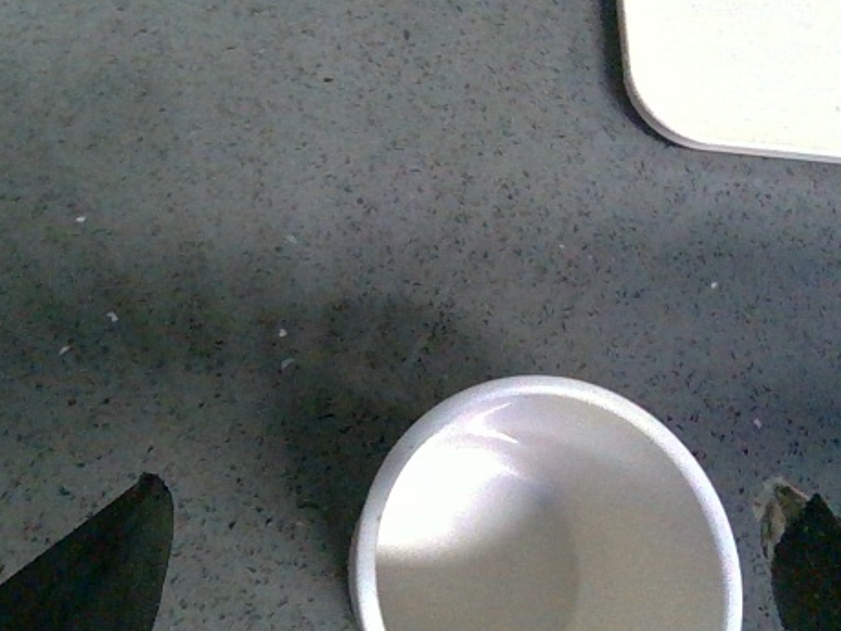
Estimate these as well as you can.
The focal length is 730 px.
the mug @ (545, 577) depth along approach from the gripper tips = 10 cm
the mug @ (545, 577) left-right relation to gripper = right
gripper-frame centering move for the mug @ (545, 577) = 4 cm right and 12 cm down
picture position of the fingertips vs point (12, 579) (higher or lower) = higher
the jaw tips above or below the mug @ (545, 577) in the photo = above
